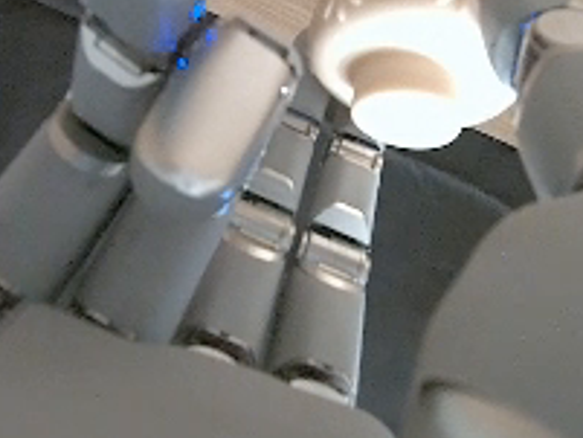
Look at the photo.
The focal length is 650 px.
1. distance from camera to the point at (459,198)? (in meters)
0.717 m
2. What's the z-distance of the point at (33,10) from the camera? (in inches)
20.7 in
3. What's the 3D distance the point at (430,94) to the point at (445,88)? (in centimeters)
0.3 cm
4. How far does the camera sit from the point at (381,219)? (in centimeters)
67.2 cm
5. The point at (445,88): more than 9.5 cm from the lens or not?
yes
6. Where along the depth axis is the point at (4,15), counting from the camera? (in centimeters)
51.6 cm
